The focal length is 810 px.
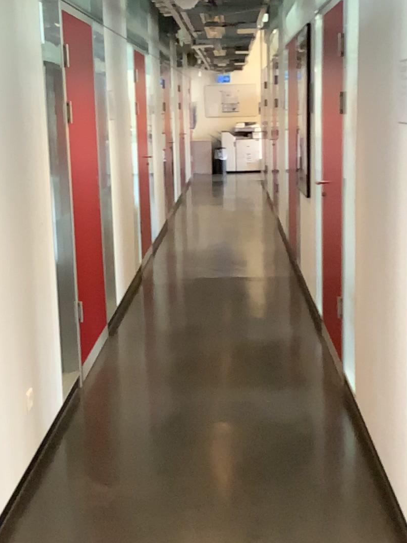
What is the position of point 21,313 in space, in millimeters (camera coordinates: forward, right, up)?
(3479, -783, -179)

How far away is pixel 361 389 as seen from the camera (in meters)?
3.81

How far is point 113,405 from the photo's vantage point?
4.32 meters

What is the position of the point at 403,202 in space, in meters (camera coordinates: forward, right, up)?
(3.02, 0.74, 0.26)

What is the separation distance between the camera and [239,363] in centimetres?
490

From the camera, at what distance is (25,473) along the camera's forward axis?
3557 millimetres

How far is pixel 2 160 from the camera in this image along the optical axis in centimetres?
321

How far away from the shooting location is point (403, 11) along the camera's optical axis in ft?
9.52

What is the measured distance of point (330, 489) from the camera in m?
3.34

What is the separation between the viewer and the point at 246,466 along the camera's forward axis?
3560 mm

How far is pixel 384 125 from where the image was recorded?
128 inches
